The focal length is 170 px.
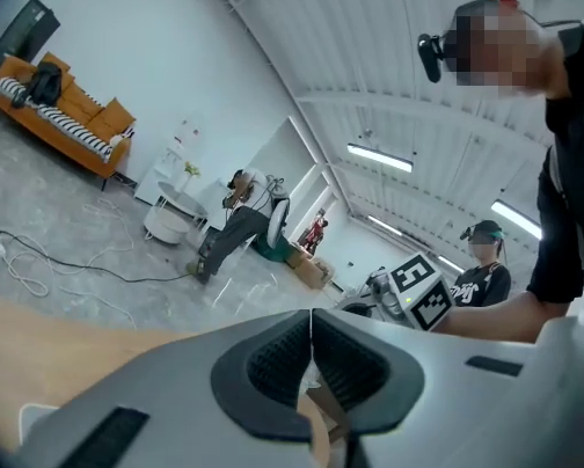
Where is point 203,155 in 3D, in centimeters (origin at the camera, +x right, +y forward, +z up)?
(-137.1, 242.4, 117.5)

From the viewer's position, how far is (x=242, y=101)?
2317 millimetres

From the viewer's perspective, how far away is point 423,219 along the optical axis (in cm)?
367.2

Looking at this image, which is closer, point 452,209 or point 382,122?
point 382,122

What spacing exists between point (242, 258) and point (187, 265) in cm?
129.7

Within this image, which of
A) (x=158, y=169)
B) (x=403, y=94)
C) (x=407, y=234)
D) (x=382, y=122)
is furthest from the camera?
(x=407, y=234)

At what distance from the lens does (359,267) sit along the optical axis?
4.904 meters

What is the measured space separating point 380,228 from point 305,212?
232.2 centimetres

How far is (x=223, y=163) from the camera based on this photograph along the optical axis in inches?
106.34

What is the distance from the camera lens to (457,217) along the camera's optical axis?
2455 mm

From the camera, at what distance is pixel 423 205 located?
3195 mm

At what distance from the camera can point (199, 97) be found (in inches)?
75.73

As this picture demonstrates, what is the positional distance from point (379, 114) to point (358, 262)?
3.976 m

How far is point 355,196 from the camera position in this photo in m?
5.069

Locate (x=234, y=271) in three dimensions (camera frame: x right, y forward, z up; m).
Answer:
(-0.737, 2.200, -0.482)

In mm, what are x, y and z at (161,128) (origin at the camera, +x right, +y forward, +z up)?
(-1761, 1843, 1370)

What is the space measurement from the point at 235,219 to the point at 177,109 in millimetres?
1921

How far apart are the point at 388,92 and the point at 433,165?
4.401ft

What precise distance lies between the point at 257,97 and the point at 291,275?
11.612 ft

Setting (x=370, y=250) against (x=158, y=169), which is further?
(x=370, y=250)

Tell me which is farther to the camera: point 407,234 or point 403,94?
point 407,234

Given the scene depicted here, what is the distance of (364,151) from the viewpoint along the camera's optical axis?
2.599 m

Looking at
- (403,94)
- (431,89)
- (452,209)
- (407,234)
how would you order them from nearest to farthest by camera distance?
(431,89) → (403,94) → (452,209) → (407,234)
